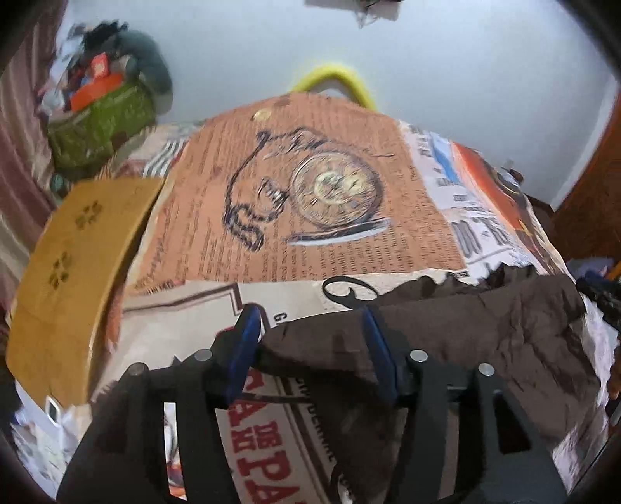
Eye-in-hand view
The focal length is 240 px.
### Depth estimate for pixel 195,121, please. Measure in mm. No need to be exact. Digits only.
587

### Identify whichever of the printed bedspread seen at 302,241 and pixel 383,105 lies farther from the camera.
pixel 383,105

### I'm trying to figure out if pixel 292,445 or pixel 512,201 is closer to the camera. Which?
pixel 292,445

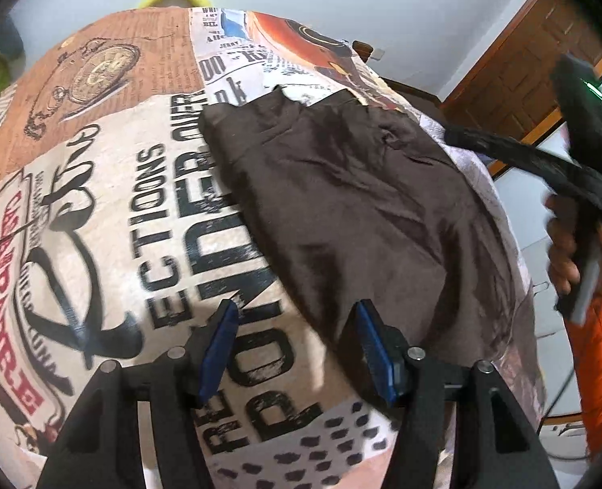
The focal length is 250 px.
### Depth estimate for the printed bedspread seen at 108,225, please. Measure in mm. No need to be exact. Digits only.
111

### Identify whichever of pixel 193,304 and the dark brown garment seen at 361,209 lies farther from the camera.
dark brown garment seen at 361,209

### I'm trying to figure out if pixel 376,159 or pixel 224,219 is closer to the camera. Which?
pixel 224,219

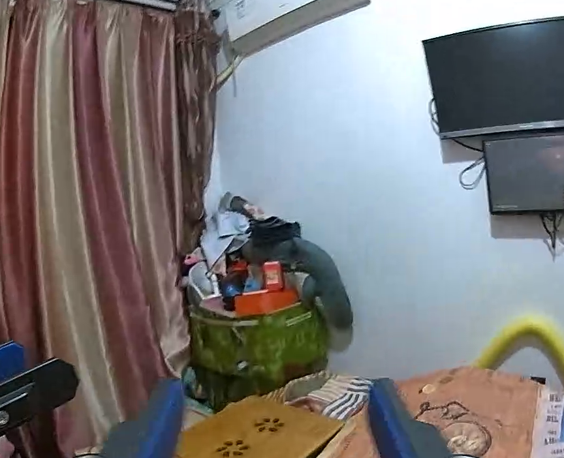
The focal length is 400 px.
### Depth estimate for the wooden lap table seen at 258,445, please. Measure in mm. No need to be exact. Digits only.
855

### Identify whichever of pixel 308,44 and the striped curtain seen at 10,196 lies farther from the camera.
pixel 308,44

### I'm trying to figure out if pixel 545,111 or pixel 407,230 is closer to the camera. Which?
pixel 545,111

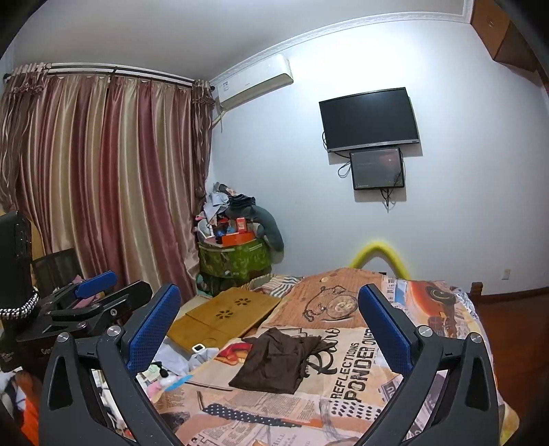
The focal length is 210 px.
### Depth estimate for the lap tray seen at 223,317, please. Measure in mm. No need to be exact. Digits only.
883

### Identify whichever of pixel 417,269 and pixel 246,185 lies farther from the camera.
pixel 246,185

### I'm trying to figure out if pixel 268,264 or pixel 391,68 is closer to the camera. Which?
pixel 391,68

